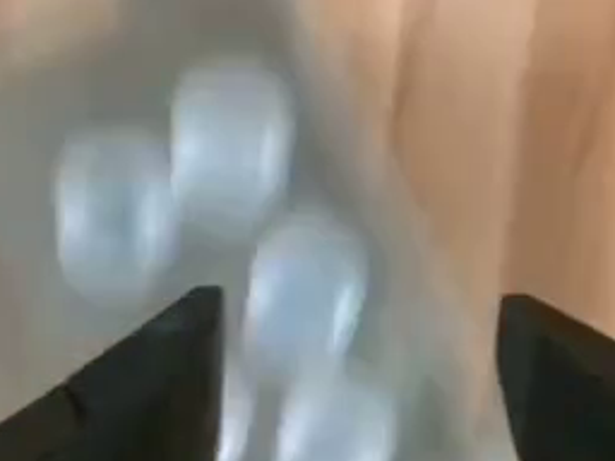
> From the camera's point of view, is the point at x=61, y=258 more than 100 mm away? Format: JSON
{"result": true}
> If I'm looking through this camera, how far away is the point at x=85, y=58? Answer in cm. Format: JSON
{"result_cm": 26.4}
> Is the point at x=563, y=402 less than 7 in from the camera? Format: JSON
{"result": true}
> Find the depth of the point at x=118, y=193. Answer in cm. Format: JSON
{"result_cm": 27.3}
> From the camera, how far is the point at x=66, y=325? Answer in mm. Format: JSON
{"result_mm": 273}
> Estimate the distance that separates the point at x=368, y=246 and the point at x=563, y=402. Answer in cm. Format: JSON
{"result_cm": 19.1}
